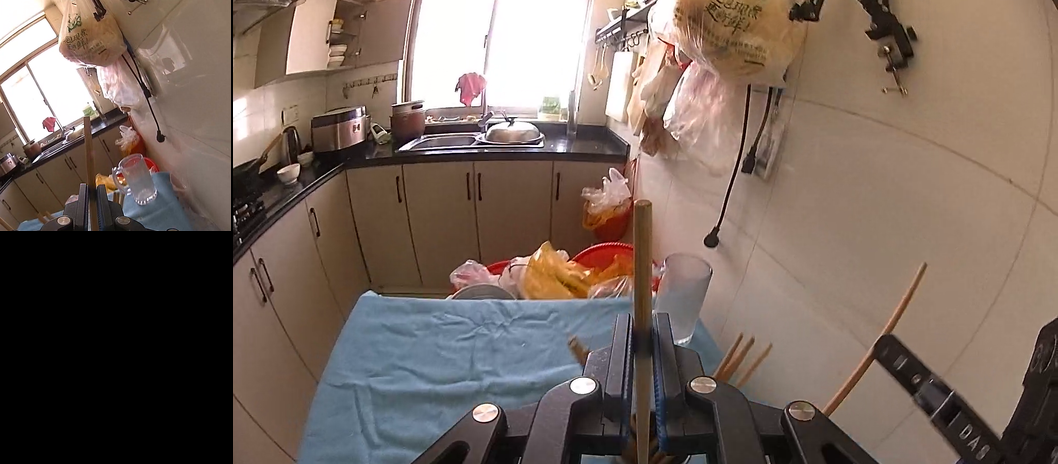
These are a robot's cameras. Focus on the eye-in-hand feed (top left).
Camera distance of the spot at pixel column 54, row 62?

roughly 1.98 metres

How far does the spot at pixel column 39, row 64 lie from the point of view of this shot?

roughly 1.96 metres

Estimate, in the real 3D scene, the distance from the spot at pixel column 64, row 133 to the spot at pixel column 52, row 157.

roughly 0.40 metres

